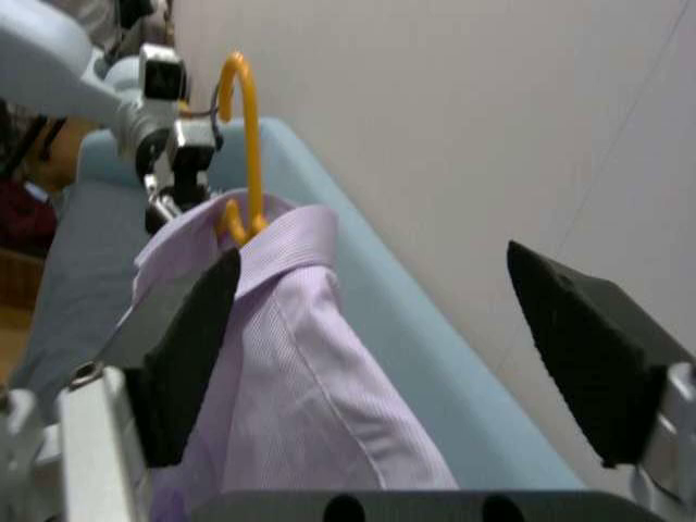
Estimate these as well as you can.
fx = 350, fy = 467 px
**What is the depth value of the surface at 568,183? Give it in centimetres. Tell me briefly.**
Roughly 55.4 cm from the viewpoint.

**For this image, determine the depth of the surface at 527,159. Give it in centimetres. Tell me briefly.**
About 60.9 cm.

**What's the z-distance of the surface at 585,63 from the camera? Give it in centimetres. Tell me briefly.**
Estimated at 54.7 cm.

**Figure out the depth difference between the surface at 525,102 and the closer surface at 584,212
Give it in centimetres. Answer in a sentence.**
That's about 8.7 cm.

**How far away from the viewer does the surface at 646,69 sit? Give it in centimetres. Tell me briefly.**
Approximately 48.5 cm.

